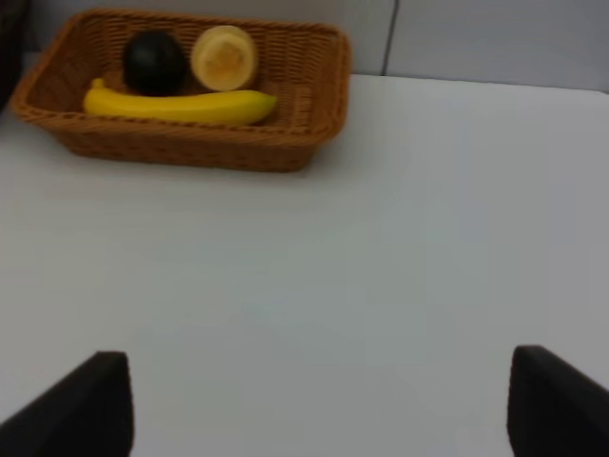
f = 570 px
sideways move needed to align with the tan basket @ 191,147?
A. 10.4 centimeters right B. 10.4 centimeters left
B. 10.4 centimeters left
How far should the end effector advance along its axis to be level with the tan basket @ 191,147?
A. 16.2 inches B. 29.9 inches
A. 16.2 inches
